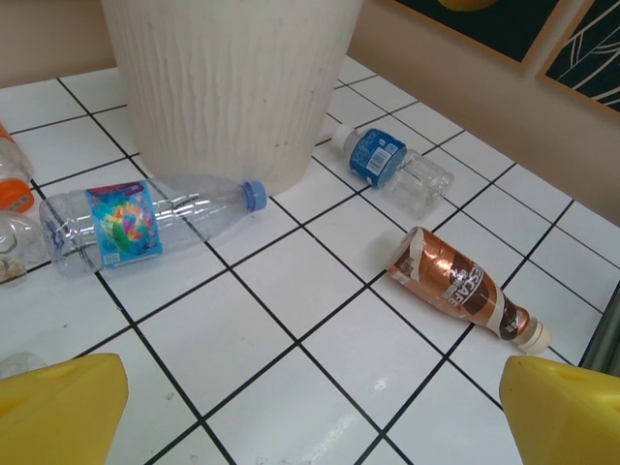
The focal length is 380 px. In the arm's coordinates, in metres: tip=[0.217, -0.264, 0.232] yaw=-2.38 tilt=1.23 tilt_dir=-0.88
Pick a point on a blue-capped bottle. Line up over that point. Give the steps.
Blue-capped bottle: pixel (110, 227)
Where the gripper would land: below the image
Gap right in the image ≈ -0.133 m
Gap up in the image ≈ 0.175 m
Image right, in the arm's axes = (cos(yaw), sin(yaw)) = (cos(-2.38), sin(-2.38)) = (-0.724, -0.690)
Image up, in the arm's axes = (-sin(yaw), cos(yaw)) = (0.690, -0.724)
Move = gap right × image right + gap up × image up = -0.133 × (-0.724, -0.690) + 0.175 × (0.690, -0.724) = (0.217, -0.035) m
New position = tip + move = (0.217, -0.264) + (0.217, -0.035) = (0.434, -0.299) m
Length of the move = √(0.217² + (-0.035)²) = 0.220 m
Lined up before the move (within 0.02 m)? 0.220 ≥ 0.02, so no
